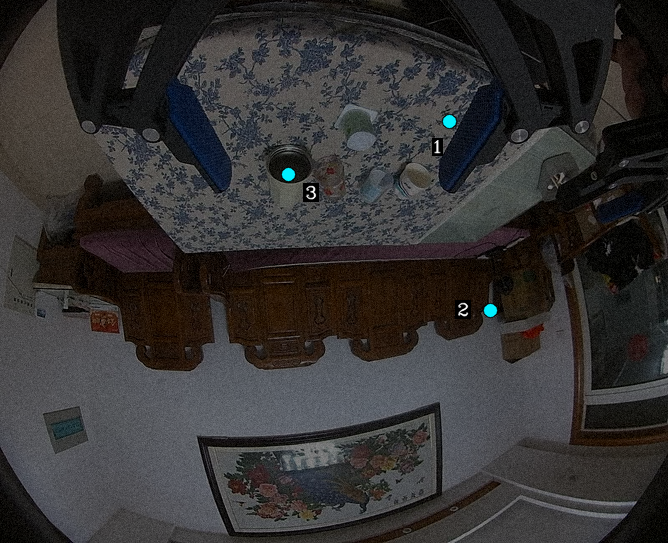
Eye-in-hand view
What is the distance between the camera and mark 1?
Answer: Looks like 423 millimeters.
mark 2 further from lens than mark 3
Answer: Yes
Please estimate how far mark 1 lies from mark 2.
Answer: They're about 2202 millimeters apart.
